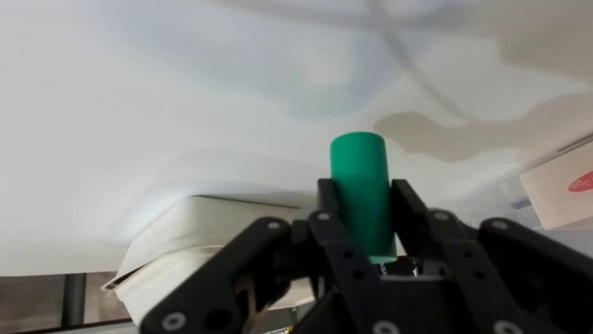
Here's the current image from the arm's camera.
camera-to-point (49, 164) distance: 7.4 inches
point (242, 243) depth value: 4.3 inches
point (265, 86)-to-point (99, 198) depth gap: 2.8 inches
